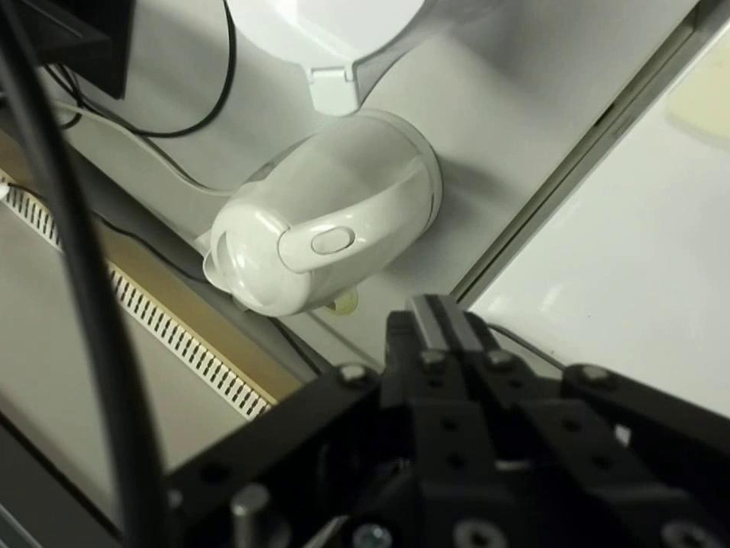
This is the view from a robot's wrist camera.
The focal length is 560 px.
### Depth reading at point x=40, y=380 in metres? Roughly is fine.
Depth: 0.64m.

### At which pixel can you see a white kettle, and how far away, in metres?
x=331, y=205, 0.49m

